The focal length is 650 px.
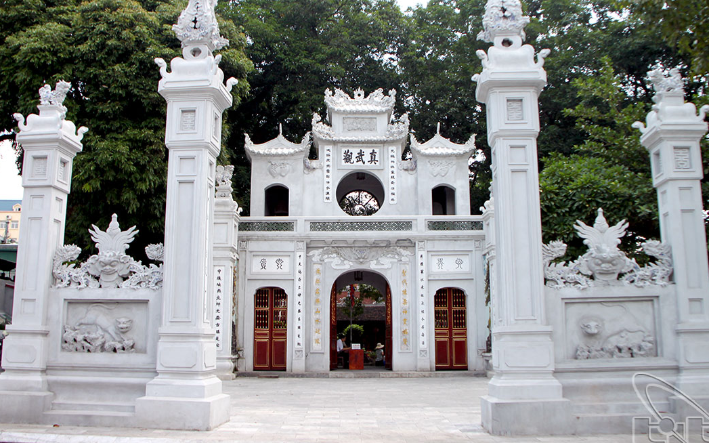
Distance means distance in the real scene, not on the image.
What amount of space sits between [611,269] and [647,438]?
1.59 m

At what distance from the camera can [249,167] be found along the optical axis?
2012 centimetres

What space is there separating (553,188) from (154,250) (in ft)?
27.5

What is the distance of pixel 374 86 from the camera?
2222cm

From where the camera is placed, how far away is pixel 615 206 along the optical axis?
12.1 metres

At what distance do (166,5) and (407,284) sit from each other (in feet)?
28.2

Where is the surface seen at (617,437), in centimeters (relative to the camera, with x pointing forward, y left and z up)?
(588, -236, -193)

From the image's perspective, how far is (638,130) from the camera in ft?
43.7

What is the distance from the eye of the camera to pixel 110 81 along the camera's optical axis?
1345 cm

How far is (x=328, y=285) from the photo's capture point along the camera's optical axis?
50.6 ft

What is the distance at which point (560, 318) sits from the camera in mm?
6377

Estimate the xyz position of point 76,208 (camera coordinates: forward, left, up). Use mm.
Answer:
(13879, 5930, 269)

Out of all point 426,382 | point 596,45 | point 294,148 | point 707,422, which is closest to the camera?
point 707,422

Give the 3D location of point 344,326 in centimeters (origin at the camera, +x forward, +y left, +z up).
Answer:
(2450, 38, -393)

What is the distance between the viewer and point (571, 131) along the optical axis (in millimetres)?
20027

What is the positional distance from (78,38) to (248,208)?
6999 millimetres

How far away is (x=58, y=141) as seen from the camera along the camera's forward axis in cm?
712

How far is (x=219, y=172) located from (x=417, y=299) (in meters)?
5.38

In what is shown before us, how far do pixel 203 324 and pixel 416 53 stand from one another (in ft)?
57.0

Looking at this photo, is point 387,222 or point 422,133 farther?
point 422,133

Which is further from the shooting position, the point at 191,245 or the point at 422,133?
the point at 422,133

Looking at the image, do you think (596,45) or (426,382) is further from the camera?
(596,45)

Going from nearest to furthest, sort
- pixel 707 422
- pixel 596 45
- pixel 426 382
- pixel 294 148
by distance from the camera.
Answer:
pixel 707 422, pixel 426 382, pixel 294 148, pixel 596 45
